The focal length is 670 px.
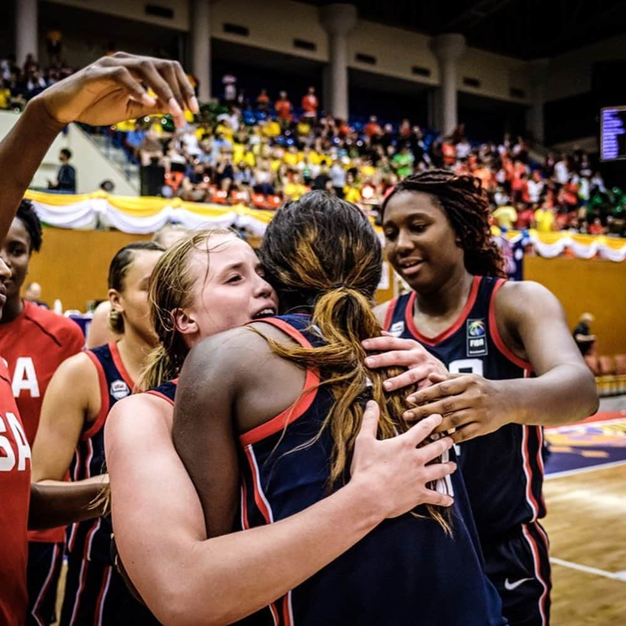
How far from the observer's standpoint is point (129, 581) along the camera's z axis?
1.11m

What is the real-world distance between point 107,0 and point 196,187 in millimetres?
8274

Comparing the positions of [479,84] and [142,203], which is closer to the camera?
[142,203]

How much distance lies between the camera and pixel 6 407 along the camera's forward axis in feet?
4.99

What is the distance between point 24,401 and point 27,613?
717mm

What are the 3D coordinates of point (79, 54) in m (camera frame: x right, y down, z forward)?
(-6.46, -7.16, 18.53)

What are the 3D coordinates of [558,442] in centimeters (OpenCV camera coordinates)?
(310, 164, 845)

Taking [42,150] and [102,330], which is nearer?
[42,150]

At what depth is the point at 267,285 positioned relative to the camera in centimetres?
126

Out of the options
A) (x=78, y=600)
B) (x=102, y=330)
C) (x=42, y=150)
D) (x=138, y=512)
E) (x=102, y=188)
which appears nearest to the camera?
(x=138, y=512)

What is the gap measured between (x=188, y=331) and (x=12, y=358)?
145 cm

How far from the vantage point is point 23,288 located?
9.98 metres

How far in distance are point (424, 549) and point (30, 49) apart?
17.4 m

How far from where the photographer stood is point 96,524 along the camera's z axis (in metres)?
2.03

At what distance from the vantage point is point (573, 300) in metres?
16.2

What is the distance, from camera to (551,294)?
189cm

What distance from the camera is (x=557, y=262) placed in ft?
52.3

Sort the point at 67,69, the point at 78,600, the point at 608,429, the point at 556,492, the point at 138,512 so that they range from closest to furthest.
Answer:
the point at 138,512 < the point at 78,600 < the point at 556,492 < the point at 608,429 < the point at 67,69

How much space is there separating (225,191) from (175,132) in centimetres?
186

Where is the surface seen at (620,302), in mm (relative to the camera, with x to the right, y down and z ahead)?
(7916, -266, 17281)

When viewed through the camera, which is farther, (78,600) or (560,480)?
(560,480)

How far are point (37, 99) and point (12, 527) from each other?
0.92 metres

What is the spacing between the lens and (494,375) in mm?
1940
